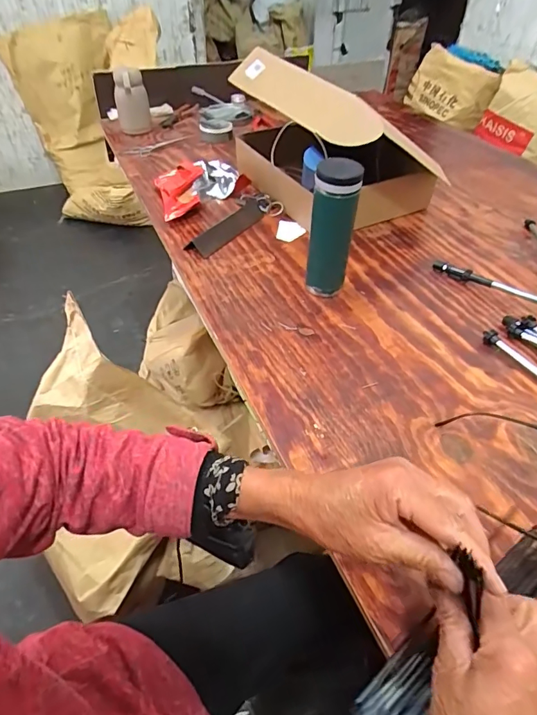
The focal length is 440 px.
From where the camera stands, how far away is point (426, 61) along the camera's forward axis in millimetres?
2207

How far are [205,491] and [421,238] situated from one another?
0.684 meters

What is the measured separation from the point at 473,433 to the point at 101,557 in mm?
684

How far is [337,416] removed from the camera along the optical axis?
1.700 feet

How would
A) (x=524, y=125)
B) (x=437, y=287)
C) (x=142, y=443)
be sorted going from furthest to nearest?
(x=524, y=125) → (x=437, y=287) → (x=142, y=443)

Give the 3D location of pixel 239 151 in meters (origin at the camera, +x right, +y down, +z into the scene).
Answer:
(-0.060, -0.434, 0.927)

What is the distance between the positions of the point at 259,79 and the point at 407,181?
1.103 feet

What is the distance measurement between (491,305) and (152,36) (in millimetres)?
2384

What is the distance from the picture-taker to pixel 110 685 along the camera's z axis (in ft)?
1.433

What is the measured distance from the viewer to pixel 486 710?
246 mm

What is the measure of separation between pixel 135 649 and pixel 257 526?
54.0cm

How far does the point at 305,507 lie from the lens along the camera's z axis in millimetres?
315

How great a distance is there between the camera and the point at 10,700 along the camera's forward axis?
25.1 centimetres

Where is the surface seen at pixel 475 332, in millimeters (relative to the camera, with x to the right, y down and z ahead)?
(296, -35, 632)

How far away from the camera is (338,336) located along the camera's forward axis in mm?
619

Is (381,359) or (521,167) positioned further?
(521,167)

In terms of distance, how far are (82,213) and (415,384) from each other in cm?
258.8

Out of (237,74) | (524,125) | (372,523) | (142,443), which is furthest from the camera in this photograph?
(524,125)

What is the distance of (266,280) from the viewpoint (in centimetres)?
72.0

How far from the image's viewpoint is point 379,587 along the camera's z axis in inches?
15.13

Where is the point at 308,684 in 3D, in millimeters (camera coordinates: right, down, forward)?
(87, 713, 961)

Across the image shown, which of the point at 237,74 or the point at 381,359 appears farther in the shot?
the point at 237,74

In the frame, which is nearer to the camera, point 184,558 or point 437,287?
point 437,287
